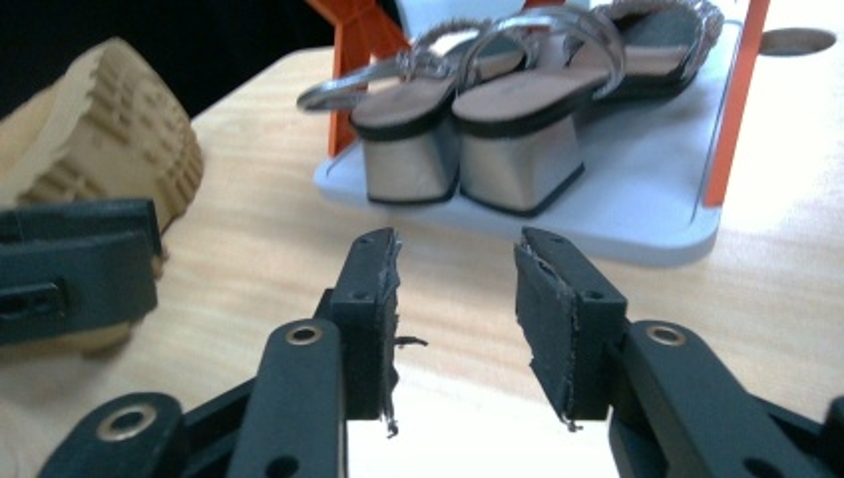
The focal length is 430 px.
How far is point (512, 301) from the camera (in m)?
0.194
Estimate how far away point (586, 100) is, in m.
0.206
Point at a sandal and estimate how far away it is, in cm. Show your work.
Pixel: (403, 124)
Opposite edges: (390, 58), (454, 189)
Size in the image = √((454 − 390)² + (189 − 58)²) = 146 px
Real size ≈ 7.4 cm
Distance from the camera = focal length × real size / size in the image = 430 × 7.4 / 146 = 21.8 cm
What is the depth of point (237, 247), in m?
0.281
